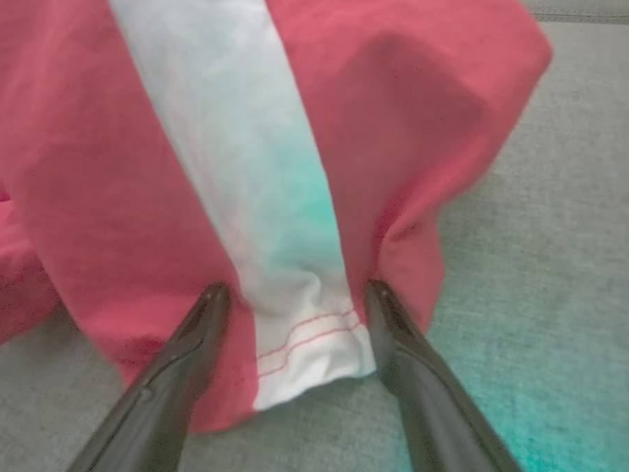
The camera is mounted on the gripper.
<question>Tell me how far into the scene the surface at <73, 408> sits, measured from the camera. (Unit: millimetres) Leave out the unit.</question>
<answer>91</answer>
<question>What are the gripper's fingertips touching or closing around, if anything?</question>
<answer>They're at the hemmed end of the fabric, on either side of the white band, seemingly pinching it.</answer>
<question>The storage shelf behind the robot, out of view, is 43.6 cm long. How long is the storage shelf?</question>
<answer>43.6 cm</answer>
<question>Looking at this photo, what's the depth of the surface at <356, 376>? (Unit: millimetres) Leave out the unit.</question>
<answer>88</answer>
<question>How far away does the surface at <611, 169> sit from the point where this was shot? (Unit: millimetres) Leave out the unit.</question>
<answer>123</answer>
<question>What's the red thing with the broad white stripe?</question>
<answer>It's a piece of cloth, probably a garment.</answer>
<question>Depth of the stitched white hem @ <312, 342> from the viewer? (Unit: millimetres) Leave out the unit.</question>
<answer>85</answer>
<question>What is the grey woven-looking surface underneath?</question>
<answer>The red and white cloth is lying on top of it.</answer>
